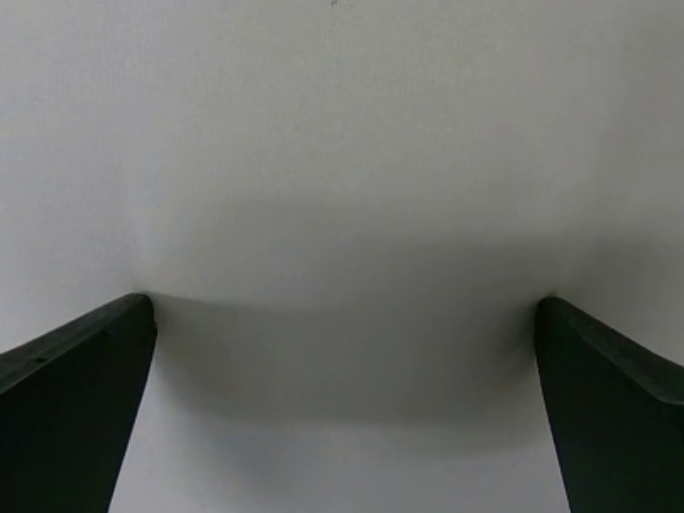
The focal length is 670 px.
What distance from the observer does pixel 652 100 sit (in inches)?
4.90

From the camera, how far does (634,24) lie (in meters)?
0.120

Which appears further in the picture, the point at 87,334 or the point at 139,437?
the point at 139,437

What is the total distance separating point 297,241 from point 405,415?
49 mm

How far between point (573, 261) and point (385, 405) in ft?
0.177

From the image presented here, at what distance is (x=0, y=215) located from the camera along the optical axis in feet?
0.508

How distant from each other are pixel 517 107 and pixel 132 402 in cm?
9.9

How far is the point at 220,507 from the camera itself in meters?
0.178

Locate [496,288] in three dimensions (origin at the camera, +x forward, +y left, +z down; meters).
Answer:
(0.142, -0.033, 0.007)

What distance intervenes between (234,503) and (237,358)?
0.045 m

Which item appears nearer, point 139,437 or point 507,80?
point 507,80

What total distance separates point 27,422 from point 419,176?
0.268ft

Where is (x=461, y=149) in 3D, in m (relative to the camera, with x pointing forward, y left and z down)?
(0.132, -0.024, -0.021)

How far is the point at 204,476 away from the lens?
0.573ft

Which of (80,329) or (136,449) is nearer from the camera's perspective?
(80,329)

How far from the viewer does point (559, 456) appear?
0.132m

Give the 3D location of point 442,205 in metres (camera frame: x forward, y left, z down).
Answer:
(0.136, -0.021, -0.010)

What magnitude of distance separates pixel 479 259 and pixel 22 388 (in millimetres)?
88

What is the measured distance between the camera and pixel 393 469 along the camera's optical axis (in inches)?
6.43

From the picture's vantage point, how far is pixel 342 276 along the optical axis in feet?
0.473

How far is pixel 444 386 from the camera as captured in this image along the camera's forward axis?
0.152 meters
